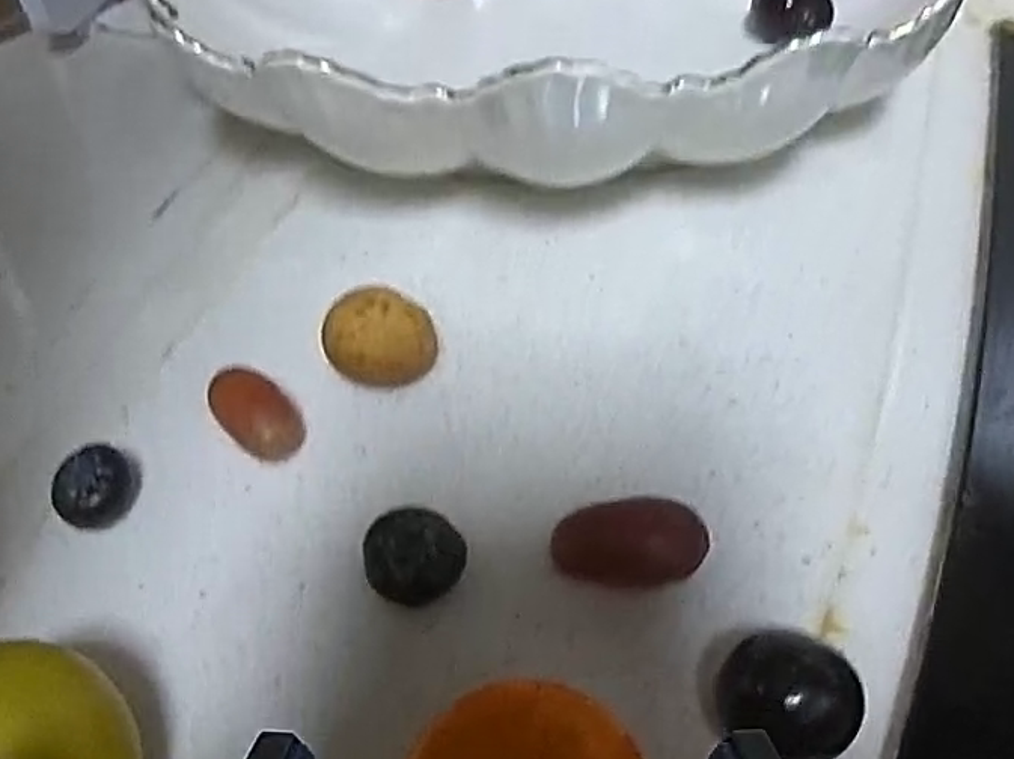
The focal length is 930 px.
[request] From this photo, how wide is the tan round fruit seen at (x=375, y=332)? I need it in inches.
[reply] 1.1 inches or so.
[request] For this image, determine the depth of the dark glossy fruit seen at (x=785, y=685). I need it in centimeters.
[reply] Roughly 15.6 centimeters from the viewpoint.
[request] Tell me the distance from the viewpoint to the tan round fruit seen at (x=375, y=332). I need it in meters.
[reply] It's about 0.215 meters away.
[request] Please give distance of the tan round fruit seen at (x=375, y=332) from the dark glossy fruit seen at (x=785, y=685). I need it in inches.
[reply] About 4.8 inches.
